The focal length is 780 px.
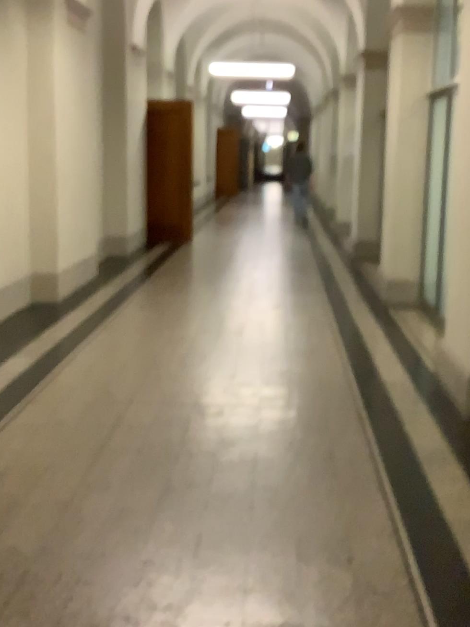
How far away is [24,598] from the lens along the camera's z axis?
9.16 ft

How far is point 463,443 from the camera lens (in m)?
4.23

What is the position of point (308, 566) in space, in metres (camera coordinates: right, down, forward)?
(0.28, 0.95, 3.00)

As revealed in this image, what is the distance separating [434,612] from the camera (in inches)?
106

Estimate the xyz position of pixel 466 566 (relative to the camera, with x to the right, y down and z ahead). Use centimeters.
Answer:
(88, 95, 299)

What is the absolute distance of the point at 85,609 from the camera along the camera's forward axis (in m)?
2.73

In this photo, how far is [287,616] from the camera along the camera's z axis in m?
2.69

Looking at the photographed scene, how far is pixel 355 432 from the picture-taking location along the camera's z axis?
4342 millimetres

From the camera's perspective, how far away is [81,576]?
9.58 feet

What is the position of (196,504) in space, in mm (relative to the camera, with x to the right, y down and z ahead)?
(-162, 829, 3476)

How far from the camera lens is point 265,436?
4279mm

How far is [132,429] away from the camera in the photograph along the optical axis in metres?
4.35
